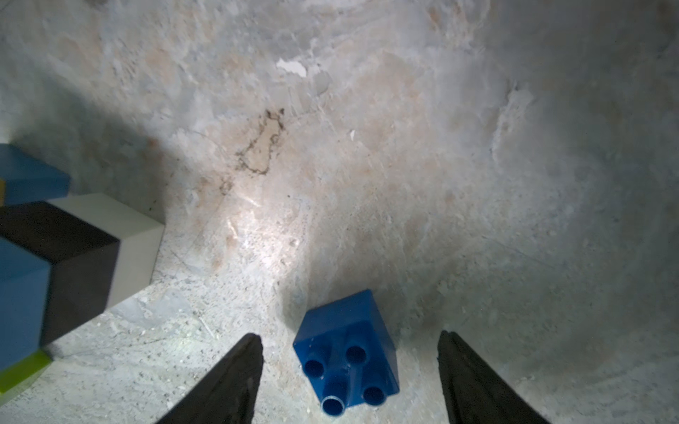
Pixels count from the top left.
<question>Where is the dark blue square lego brick seen at column 343, row 345 relative to my fingertips, in my own frame?</question>
<answer>0.2 cm left, 0.8 cm up and 0.5 cm back</answer>
